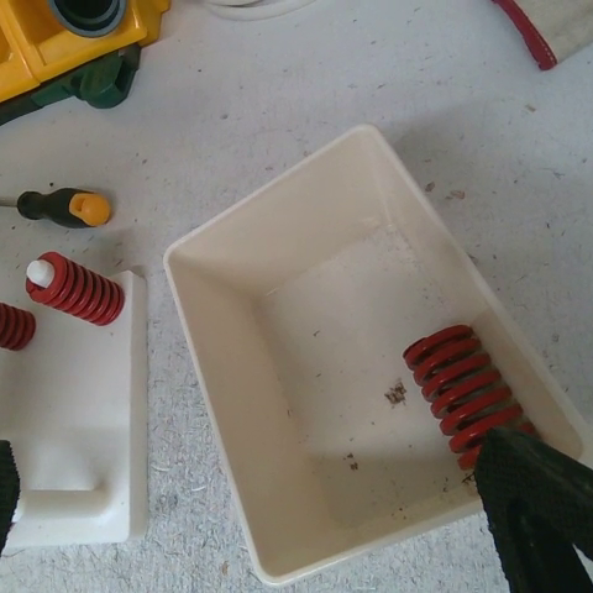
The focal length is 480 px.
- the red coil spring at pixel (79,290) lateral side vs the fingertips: left
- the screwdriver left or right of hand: left
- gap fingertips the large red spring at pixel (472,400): 12.2 centimetres
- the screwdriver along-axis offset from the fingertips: 26.1 centimetres
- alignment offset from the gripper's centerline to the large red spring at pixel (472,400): right: 8.7 centimetres; down: 4.4 centimetres
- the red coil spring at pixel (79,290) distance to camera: 27.3 centimetres
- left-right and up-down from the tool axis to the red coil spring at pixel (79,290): left: 9.2 centimetres; down: 4.9 centimetres
